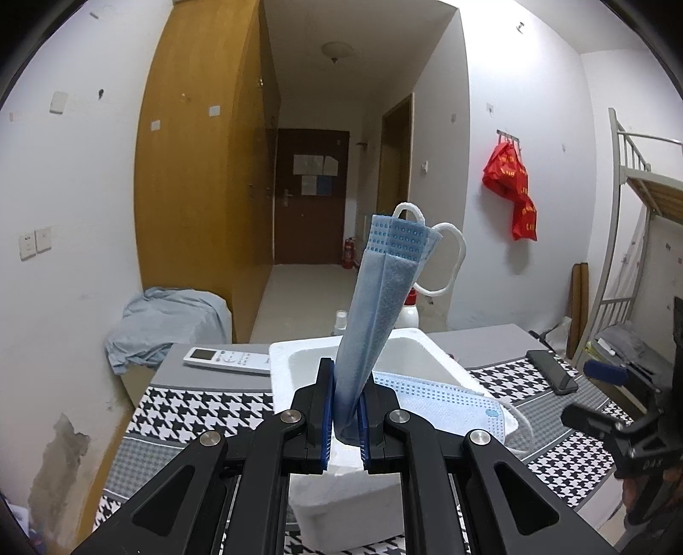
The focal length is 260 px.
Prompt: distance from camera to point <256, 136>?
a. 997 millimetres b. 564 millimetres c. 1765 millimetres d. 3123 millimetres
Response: c

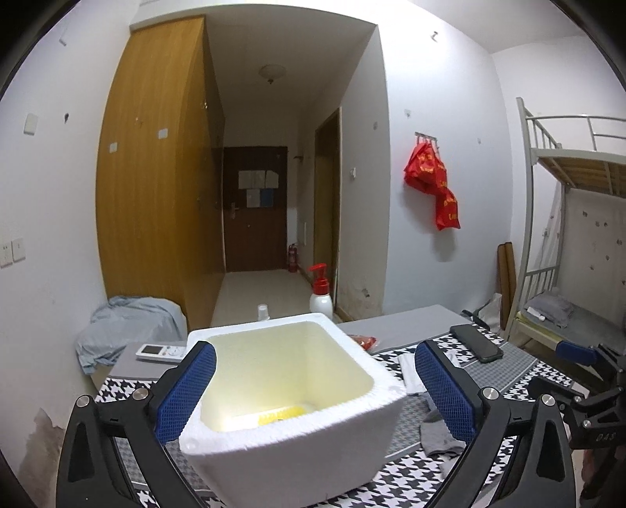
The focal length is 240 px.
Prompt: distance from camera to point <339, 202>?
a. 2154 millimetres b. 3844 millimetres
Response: a

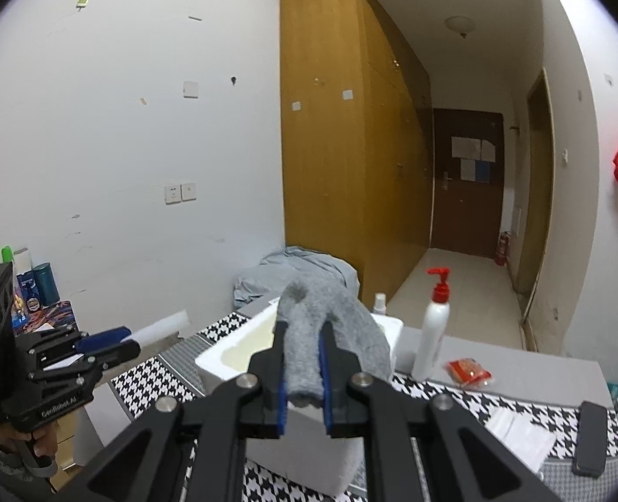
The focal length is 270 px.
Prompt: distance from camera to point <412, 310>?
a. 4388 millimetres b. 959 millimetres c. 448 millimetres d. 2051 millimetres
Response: d

